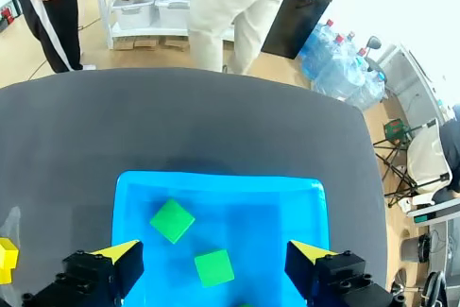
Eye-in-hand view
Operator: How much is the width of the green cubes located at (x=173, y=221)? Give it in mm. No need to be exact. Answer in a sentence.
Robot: I'd estimate 30 mm.
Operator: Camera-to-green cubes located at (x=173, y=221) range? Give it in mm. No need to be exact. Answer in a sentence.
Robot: That's 169 mm.
